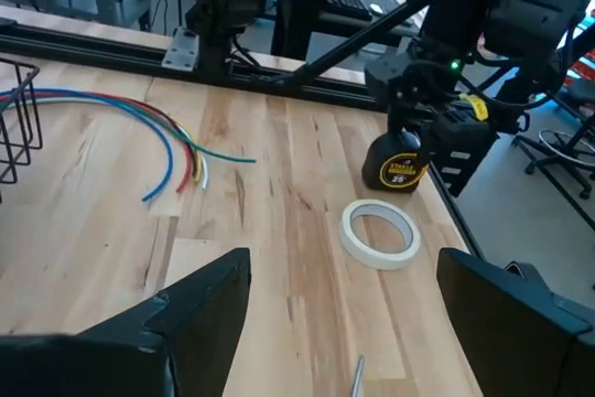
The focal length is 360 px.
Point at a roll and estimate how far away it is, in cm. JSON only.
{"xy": [385, 260], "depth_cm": 39.9}
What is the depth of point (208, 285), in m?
0.077
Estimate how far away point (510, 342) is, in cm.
7.6
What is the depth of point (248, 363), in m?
0.298
